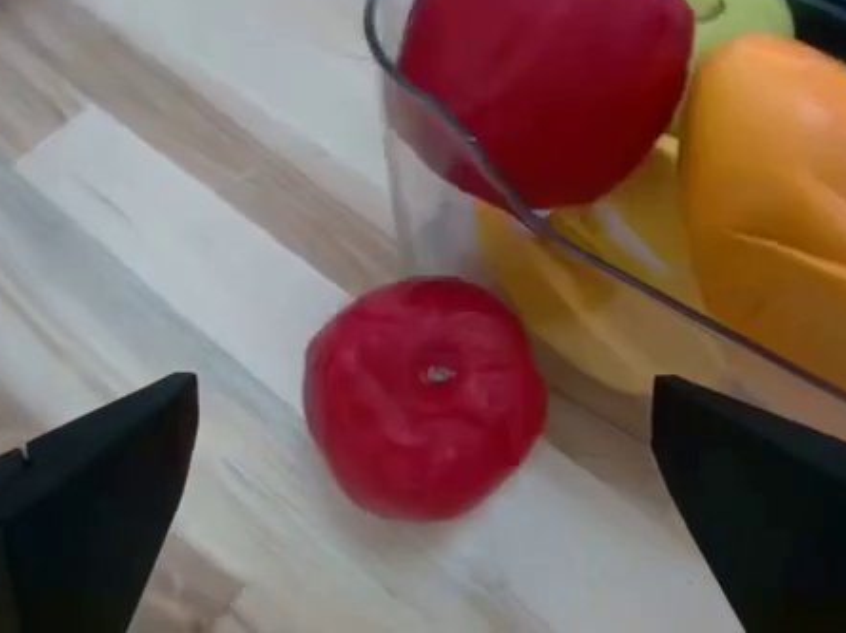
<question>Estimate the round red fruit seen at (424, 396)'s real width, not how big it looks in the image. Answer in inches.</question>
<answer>Somewhere near 2.4 in.</answer>
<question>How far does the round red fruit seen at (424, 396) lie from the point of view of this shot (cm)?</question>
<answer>Its depth is about 15.1 cm.</answer>
